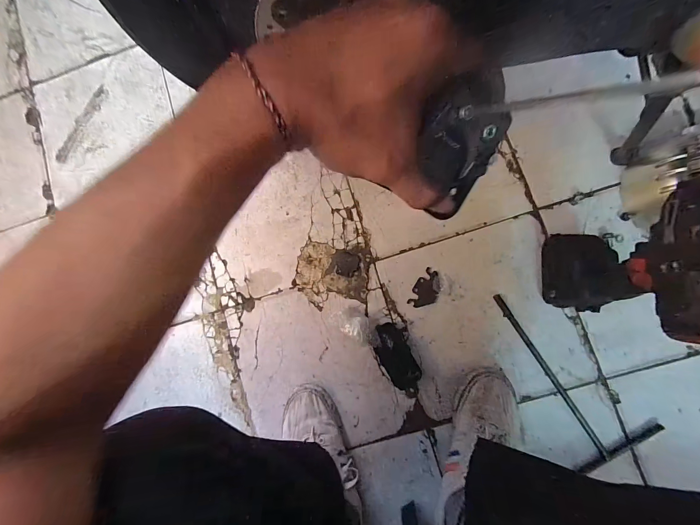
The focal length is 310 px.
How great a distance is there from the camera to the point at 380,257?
1.846 feet

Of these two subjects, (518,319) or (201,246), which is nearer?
(201,246)

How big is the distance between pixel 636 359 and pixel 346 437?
500mm

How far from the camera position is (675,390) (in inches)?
19.78

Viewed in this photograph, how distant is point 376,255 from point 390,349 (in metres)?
0.169

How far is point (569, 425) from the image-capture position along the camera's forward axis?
506 millimetres

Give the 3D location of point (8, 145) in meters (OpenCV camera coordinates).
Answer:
(-0.740, -0.254, 0.664)

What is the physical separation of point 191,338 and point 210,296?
89 mm

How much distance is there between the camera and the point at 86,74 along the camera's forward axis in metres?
0.667

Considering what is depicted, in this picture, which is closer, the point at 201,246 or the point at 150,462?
the point at 201,246

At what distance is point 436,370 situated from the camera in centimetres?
53.7

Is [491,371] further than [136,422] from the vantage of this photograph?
Yes

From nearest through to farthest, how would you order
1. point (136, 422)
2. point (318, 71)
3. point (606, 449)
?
1. point (318, 71)
2. point (136, 422)
3. point (606, 449)

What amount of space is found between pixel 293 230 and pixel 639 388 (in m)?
0.646

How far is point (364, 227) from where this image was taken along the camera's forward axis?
1.881 feet

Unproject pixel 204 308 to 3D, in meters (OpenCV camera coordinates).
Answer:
(-0.282, 0.089, 0.594)

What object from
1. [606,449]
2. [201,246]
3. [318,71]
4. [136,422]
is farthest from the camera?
[606,449]

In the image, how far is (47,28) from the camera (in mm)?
678

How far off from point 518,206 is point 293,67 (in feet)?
1.679

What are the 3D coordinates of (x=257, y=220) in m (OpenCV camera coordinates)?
(-0.180, -0.082, 0.594)

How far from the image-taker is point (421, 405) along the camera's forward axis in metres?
0.534

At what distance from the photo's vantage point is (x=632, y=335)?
506 millimetres

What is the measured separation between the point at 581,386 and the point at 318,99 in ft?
1.978
